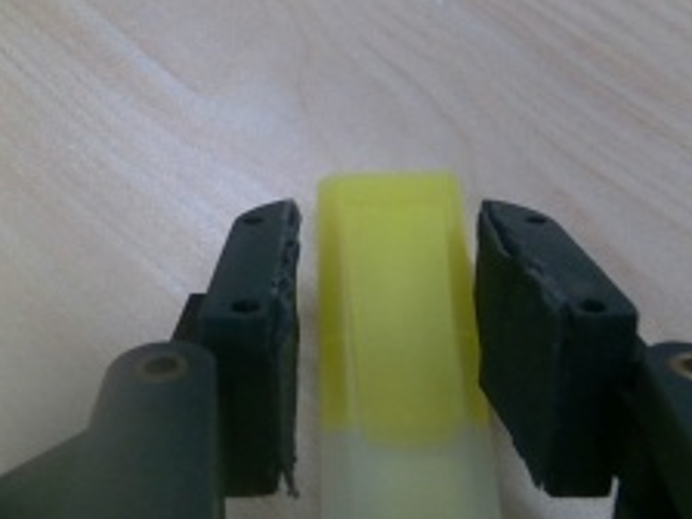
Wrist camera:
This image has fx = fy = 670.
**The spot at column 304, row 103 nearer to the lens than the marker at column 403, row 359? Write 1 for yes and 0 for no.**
0

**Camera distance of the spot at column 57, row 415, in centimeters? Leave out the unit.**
10.8

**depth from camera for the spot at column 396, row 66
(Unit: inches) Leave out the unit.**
5.2

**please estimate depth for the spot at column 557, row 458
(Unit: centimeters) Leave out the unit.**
7.6

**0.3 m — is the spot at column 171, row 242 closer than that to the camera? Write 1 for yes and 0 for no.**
1

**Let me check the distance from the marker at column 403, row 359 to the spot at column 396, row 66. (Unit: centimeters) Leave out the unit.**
6.8

